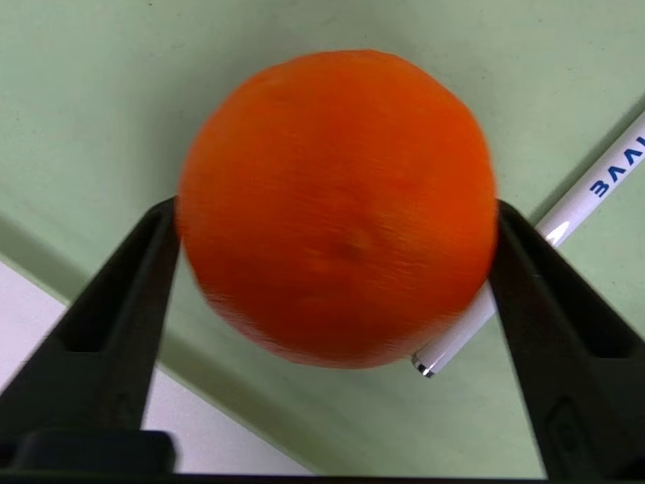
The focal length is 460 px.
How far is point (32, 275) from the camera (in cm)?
16.1
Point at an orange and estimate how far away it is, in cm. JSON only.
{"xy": [337, 198], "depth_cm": 7.8}
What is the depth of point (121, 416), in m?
0.076
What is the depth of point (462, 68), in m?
0.141
